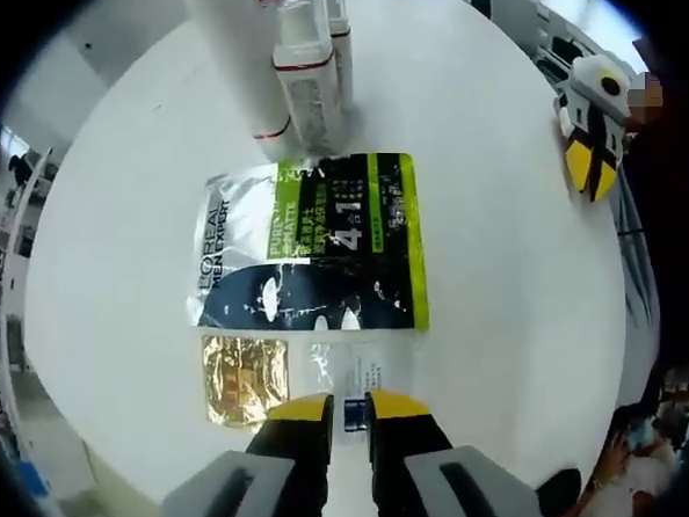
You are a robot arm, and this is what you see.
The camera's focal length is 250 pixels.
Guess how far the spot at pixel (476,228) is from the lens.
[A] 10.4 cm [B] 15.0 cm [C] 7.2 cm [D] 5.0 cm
[B]
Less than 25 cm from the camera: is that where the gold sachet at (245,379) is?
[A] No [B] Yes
[B]
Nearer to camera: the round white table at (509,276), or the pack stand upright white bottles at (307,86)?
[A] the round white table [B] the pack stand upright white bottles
[B]
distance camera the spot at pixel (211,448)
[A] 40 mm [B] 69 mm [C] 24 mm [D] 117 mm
[D]
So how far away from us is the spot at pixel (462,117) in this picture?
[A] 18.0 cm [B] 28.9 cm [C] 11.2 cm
[A]
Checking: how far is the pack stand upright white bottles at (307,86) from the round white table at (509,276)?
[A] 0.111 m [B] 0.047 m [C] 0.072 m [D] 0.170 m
[D]
